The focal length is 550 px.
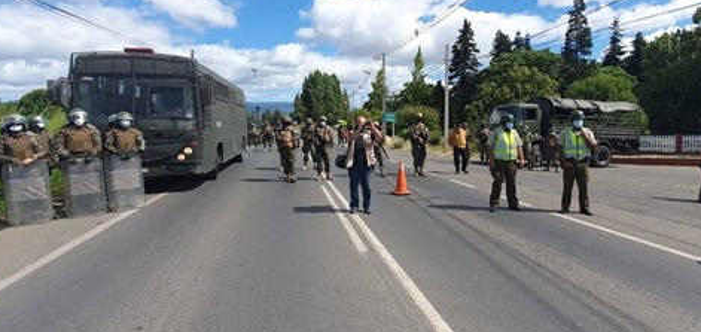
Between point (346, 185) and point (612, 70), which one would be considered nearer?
point (346, 185)

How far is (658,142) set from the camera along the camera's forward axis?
29.6 m

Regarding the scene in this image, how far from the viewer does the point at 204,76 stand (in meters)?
13.0

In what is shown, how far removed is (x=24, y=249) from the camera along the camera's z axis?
7426 millimetres

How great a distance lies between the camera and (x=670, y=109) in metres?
38.7

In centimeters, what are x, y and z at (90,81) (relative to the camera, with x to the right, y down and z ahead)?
(-562, -184, 1235)

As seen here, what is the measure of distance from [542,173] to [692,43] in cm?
2577

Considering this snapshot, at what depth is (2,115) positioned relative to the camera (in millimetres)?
13937

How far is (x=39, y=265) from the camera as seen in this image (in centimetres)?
652

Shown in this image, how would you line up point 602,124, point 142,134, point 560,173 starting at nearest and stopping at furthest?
point 142,134 → point 560,173 → point 602,124

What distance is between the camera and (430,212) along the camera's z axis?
10.0 metres

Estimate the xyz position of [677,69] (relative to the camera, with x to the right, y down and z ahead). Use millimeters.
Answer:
(23459, -6928, 37751)

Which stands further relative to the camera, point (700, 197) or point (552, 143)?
point (552, 143)

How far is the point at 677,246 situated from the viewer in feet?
23.4

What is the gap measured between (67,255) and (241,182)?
846 cm

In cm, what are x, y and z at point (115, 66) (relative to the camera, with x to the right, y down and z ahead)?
(-520, -222, 1262)

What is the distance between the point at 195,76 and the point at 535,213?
8.03 meters

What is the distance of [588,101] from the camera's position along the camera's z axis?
26151 millimetres

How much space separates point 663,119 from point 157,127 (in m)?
38.4

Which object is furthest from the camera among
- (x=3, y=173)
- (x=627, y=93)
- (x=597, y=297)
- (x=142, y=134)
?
(x=627, y=93)

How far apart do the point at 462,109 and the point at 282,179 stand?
183ft

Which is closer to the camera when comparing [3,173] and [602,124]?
[3,173]

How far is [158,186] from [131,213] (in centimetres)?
458
